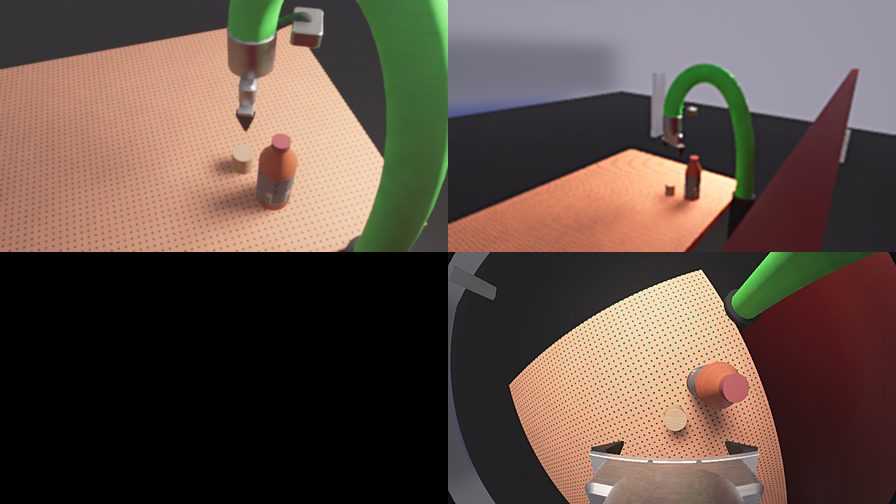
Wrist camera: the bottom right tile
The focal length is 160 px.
- the bottle approach depth from fingertips: 1.2 in.
- forward reach from fingertips to the cylinder: 4.7 in.
- horizontal and vertical TCP correction for the bottle: Right: 1.7 in and up: 2.3 in.
